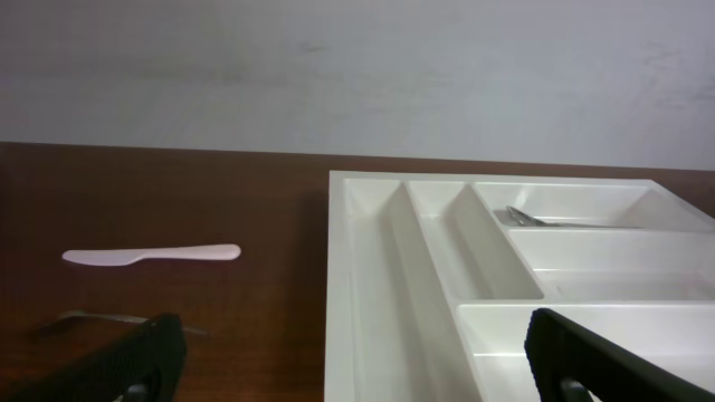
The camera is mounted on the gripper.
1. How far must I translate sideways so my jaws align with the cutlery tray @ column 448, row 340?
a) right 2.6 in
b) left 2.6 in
a
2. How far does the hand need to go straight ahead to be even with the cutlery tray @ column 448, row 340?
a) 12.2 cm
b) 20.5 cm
a
